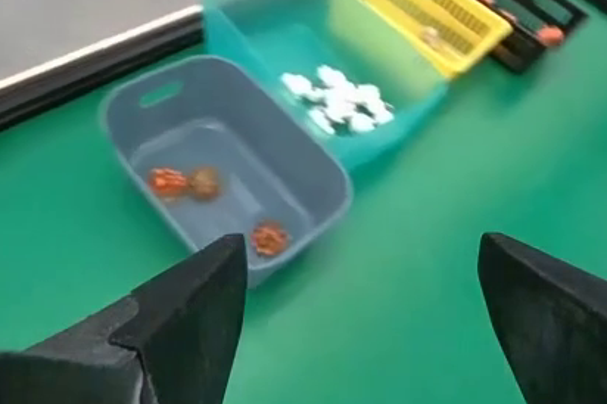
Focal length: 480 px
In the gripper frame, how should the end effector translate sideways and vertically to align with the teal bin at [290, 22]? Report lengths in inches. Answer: left: 1.6 in, up: 1.4 in
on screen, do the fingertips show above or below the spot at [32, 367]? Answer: above
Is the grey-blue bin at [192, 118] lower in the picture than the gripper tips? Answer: no
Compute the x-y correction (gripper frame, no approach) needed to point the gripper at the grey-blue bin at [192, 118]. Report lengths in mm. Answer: left: 109 mm, down: 29 mm
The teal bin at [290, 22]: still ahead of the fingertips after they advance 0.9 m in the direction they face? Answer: no
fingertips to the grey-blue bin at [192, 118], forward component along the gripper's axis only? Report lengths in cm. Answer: 26.2 cm
